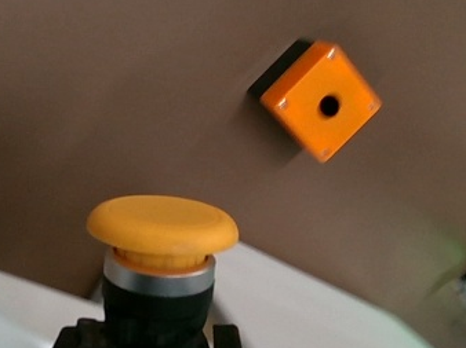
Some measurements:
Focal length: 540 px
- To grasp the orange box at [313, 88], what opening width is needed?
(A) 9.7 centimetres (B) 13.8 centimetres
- (A)
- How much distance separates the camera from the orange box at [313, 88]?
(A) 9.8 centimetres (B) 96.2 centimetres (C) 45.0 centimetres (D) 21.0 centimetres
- (C)
